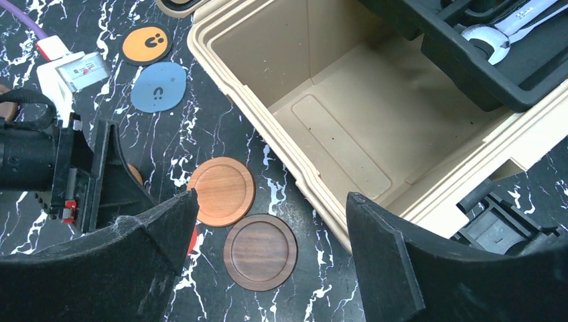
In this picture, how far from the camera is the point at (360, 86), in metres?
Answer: About 0.396m from the camera.
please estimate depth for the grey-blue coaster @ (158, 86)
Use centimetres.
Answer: Around 43.3cm.
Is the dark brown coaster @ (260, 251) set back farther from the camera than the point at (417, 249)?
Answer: yes
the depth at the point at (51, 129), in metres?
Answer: About 0.258m.
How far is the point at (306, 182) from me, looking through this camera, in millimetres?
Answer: Around 192mm.
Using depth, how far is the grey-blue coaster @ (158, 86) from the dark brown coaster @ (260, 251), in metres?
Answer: Somewhere around 0.285m.
